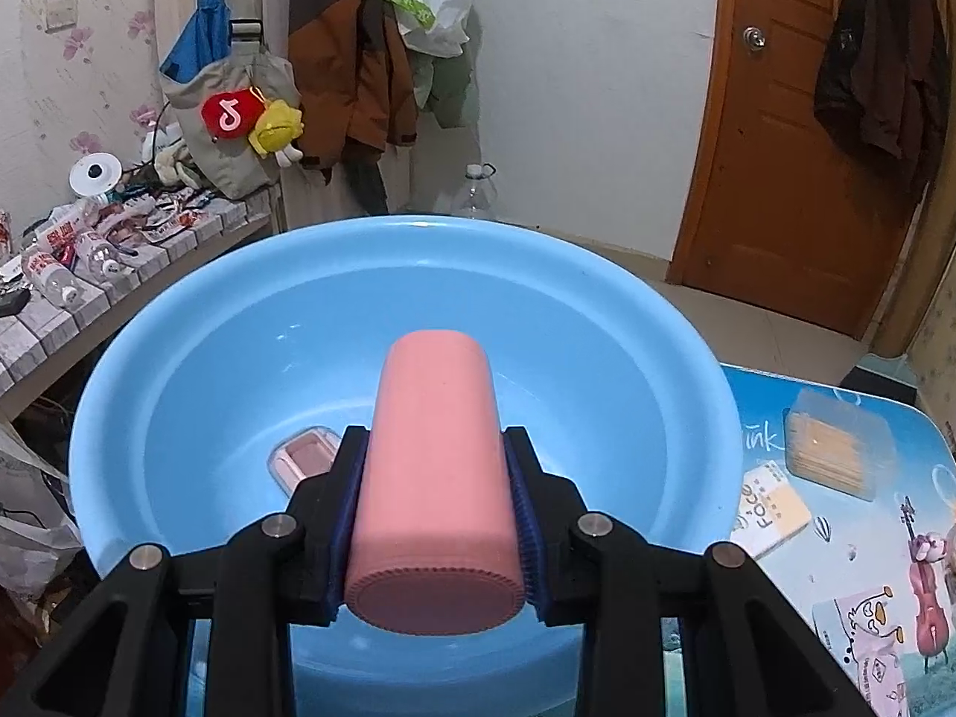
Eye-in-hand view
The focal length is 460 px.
Input: Estimate the camera's range to the small card box located at 767,508. (Unit: inches)
Output: 6.9
Input: Estimate the camera's range to the blue basin located at 150,344. (Unit: inches)
Output: 7.1
Input: Estimate the camera's range to the pink cylinder located at 432,477. (Unit: inches)
Output: 3.5
Input: Not the length, the width: how wide is the pink cylinder located at 432,477 (inches)?
Output: 1.2
Input: What's the straight distance from the pink cylinder located at 432,477 over to the small card box located at 767,508 (inches)?
Output: 8.0
